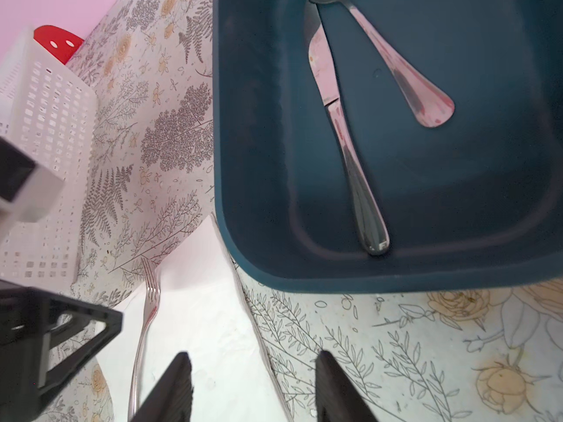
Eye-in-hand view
Q1. Tell me: the spot at [62, 40] or the spot at [463, 336], which is nearer the camera?
A: the spot at [463, 336] B: the spot at [62, 40]
A1. A: the spot at [463, 336]

Q2. In terms of depth, which comes first from the camera: the spot at [469, 342] or the spot at [52, 96]?
A: the spot at [469, 342] B: the spot at [52, 96]
A2. A: the spot at [469, 342]

Q3. Which sits closer to the camera, the spot at [278, 241] or the spot at [491, 215], in this frame?
A: the spot at [278, 241] B: the spot at [491, 215]
A3. B: the spot at [491, 215]

Q4. Estimate the distance that separates the spot at [469, 342] and the spot at [62, 40].
A: 23cm B: 76cm C: 42cm D: 136cm
A4. B: 76cm

